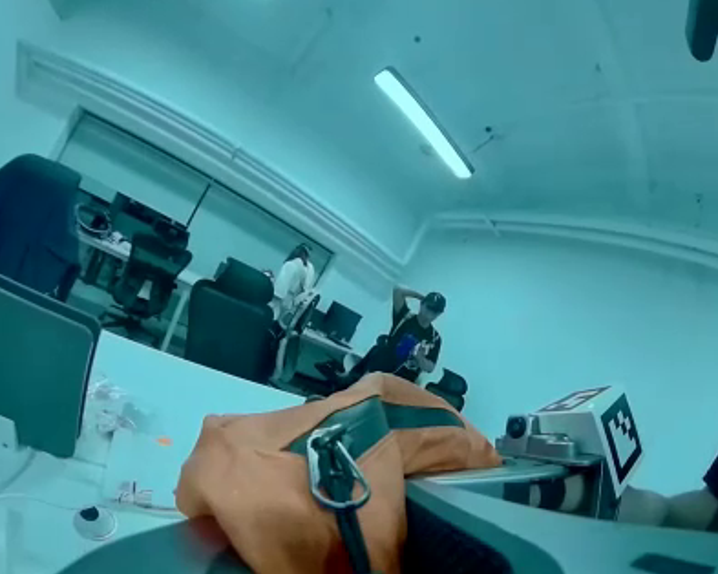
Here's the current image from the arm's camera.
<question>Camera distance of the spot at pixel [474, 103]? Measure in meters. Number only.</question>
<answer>2.16</answer>
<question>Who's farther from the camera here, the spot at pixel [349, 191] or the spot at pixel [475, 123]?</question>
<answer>spot at pixel [349, 191]</answer>
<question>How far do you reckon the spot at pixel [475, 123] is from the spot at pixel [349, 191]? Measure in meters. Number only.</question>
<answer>1.45</answer>
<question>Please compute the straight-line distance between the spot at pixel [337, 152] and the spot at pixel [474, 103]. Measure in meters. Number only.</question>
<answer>1.47</answer>
